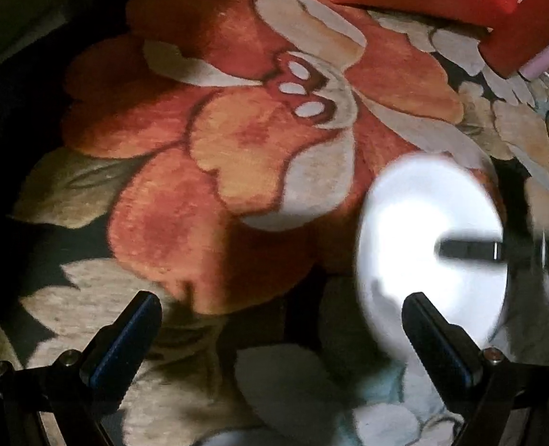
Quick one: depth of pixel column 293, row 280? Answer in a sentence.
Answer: Looking through the camera, pixel column 293, row 280 is about 0.168 metres away.
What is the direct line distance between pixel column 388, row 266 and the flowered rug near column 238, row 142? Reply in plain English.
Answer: Straight-line distance, pixel column 388, row 266 to the flowered rug near column 238, row 142: 0.122 metres.
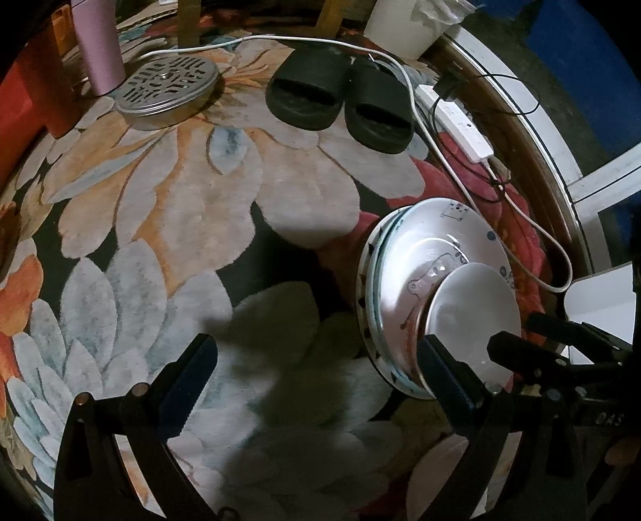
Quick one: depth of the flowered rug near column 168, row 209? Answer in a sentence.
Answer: Looking through the camera, the flowered rug near column 168, row 209 is about 0.197 metres away.
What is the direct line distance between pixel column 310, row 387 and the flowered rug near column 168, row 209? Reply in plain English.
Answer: Straight-line distance, pixel column 310, row 387 to the flowered rug near column 168, row 209: 0.208 metres.
